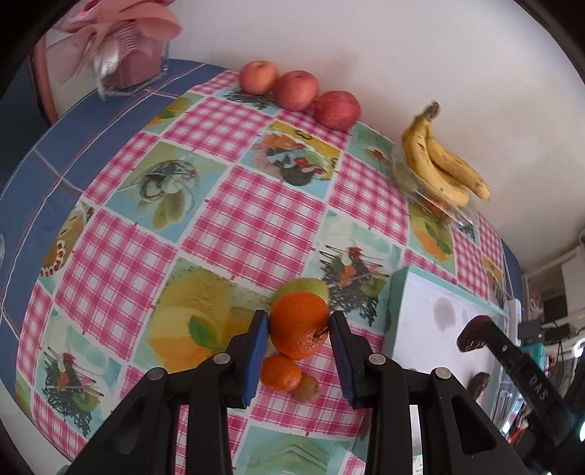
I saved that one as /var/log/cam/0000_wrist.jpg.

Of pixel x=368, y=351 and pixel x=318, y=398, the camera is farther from pixel x=318, y=398.
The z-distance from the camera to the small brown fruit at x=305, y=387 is seventeen centimetres.
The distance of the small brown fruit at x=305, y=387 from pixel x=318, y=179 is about twenty-four centimetres.
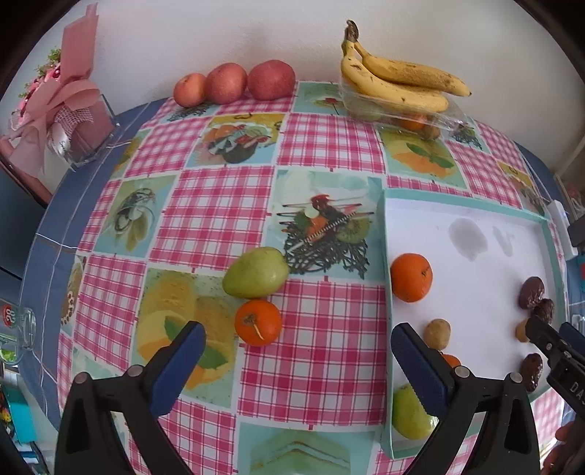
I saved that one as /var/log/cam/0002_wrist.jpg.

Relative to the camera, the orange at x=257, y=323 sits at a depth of fifteen centimetres.
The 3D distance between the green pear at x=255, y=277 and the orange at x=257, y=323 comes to three centimetres.
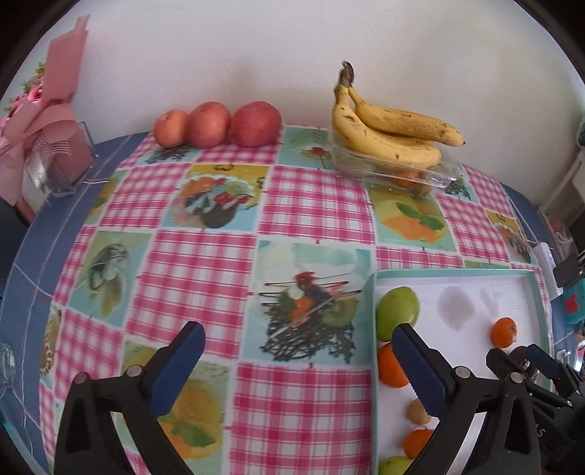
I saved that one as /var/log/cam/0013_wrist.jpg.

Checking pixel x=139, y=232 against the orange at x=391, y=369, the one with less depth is the orange at x=391, y=369.
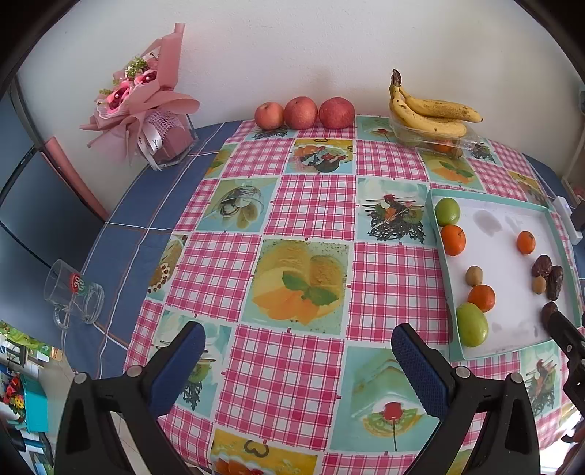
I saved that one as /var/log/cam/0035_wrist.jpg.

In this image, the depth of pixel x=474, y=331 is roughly sixteen centimetres.
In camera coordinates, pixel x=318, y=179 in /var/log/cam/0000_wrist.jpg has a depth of twenty-eight centimetres.
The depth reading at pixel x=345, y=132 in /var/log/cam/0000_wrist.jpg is thirty-five centimetres.
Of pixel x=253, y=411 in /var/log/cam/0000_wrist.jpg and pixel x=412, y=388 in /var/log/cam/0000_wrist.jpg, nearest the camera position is pixel x=412, y=388 in /var/log/cam/0000_wrist.jpg.
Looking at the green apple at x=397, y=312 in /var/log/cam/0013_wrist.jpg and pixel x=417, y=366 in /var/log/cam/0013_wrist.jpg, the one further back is the green apple at x=397, y=312 in /var/log/cam/0013_wrist.jpg.
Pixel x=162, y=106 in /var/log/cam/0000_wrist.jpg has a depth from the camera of twenty-five centimetres.
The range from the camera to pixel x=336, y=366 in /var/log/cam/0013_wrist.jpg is seventeen centimetres.
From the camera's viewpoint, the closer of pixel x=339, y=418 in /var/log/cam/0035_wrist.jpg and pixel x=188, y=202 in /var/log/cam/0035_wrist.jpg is pixel x=339, y=418 in /var/log/cam/0035_wrist.jpg.
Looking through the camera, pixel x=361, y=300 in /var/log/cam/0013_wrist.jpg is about twenty centimetres away.
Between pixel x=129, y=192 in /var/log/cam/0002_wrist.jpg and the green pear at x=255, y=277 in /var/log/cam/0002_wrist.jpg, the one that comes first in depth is the green pear at x=255, y=277 in /var/log/cam/0002_wrist.jpg.
